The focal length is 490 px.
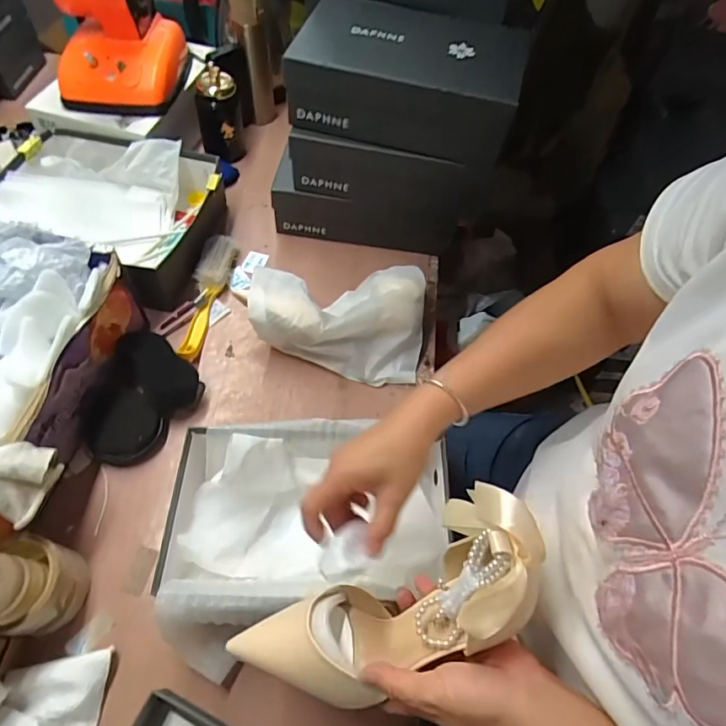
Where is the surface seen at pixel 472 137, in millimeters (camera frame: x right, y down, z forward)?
(142, -295, 636)

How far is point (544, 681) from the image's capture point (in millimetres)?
335

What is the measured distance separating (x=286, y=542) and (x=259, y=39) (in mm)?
863

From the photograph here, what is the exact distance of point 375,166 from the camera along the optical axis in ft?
2.260

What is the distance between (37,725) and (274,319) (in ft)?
1.565

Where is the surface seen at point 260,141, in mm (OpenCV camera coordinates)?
(-207, -445, 960)

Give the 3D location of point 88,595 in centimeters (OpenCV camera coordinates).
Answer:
(-30.4, 25.7, 53.2)

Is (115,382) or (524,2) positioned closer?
(115,382)

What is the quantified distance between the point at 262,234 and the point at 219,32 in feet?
1.578

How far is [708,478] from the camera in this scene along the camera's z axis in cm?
24.4

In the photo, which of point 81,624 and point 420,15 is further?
point 420,15

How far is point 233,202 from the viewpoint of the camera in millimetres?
854

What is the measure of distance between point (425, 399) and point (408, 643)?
19.0cm

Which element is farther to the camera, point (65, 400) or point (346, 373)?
point (346, 373)

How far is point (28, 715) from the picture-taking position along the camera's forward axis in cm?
45.4

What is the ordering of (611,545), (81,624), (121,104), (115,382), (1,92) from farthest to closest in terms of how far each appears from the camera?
(1,92)
(121,104)
(115,382)
(81,624)
(611,545)

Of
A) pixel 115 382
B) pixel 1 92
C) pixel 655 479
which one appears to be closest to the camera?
pixel 655 479

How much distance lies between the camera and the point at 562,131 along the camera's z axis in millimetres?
1023

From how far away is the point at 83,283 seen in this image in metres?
0.577

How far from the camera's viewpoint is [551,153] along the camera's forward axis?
1081 mm

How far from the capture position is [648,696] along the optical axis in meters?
0.267

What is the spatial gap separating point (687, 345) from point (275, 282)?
0.501 metres

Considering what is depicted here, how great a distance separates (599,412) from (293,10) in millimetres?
936
